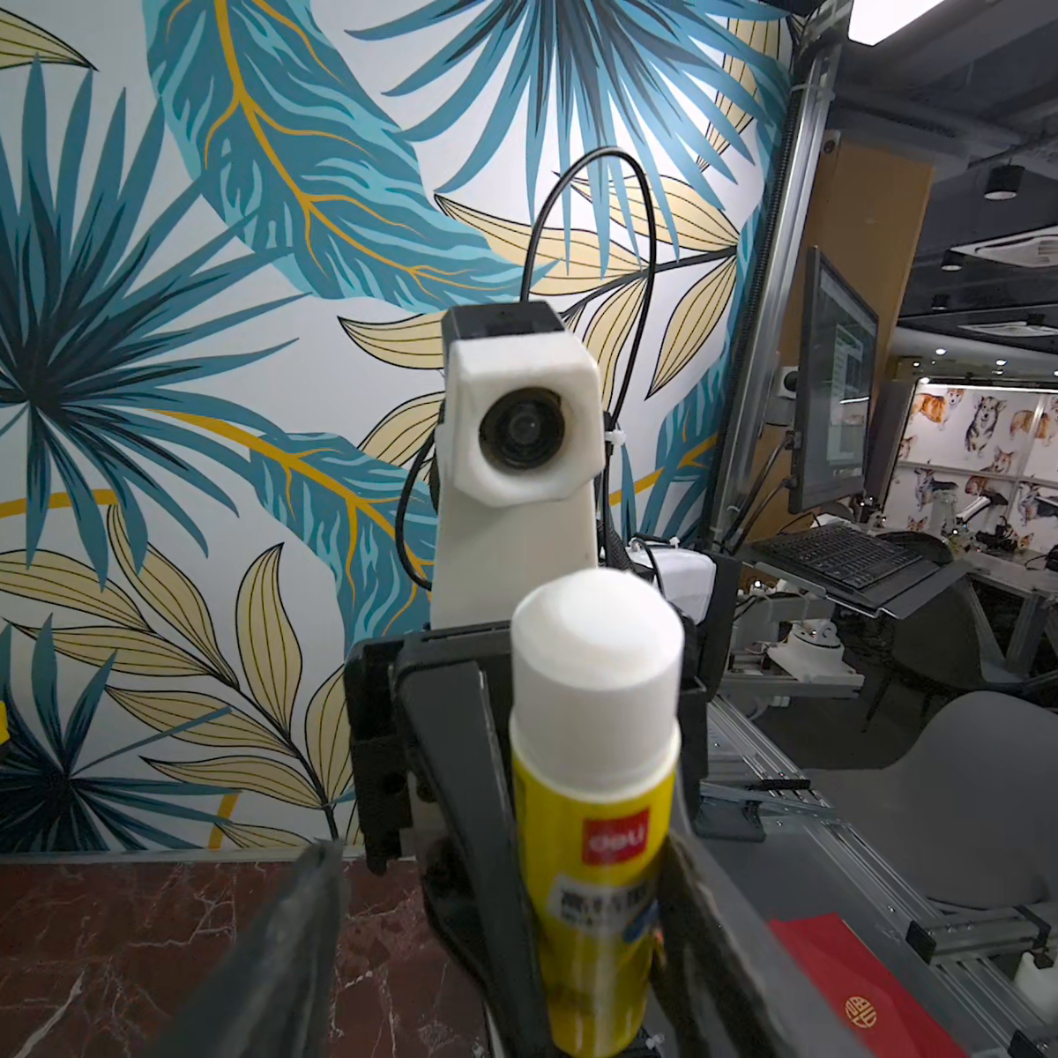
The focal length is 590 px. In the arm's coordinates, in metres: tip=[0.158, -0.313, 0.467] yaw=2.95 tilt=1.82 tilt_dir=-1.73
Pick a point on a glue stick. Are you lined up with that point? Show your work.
Glue stick: at (596, 629)
Going straight down, the gripper lands at: (497, 862)
Offset right in the image ≈ 0.008 m
Offset up in the image ≈ -0.007 m (measured in the arm's xy plane; from this camera angle, the point appears above the landing spot)
Image right, in the arm's axes = (cos(yaw), sin(yaw)) = (cos(2.95), sin(2.95)) = (-0.982, 0.190)
Image up, in the arm's axes = (-sin(yaw), cos(yaw)) = (-0.190, -0.982)
Move = offset right * image right + offset up * image up = 0.008 * (-0.982, 0.190) + (-0.007) * (-0.190, -0.982) = (-0.007, 0.008) m
Target = tip + move = (0.158, -0.313) + (-0.007, 0.008) = (0.151, -0.305) m
Length of the move = sqrt((-0.007)^2 + 0.008^2) = 0.011 m
Lined up (within 0.02 m)? 0.011 < 0.02, so yes
